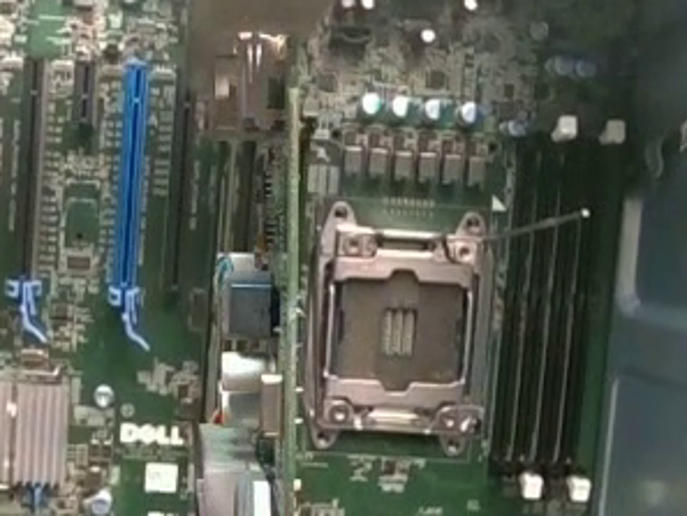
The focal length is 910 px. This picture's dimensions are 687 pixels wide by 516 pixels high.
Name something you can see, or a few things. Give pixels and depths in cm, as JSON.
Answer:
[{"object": "empty processor socket", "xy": [392, 318], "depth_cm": 38.9}]

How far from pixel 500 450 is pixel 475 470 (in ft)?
0.046

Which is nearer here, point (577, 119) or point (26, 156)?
point (26, 156)

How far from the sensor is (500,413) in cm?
39.8

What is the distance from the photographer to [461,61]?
0.395m

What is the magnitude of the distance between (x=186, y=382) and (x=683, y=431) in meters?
0.190

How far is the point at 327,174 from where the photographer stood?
38.4cm

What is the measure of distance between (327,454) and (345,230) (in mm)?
95

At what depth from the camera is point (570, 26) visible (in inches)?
15.92

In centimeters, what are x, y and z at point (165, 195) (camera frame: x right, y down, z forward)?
(-7.3, -2.6, 36.9)

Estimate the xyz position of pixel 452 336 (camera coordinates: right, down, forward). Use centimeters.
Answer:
(4.4, 3.3, 39.5)

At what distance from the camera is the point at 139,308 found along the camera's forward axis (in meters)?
0.367

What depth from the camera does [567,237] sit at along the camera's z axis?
0.404 m

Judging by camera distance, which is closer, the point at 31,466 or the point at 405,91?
the point at 31,466

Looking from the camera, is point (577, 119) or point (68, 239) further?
point (577, 119)

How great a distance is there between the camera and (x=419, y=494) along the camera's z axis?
395 mm

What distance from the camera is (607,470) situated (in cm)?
40.2

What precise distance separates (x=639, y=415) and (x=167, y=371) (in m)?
0.190
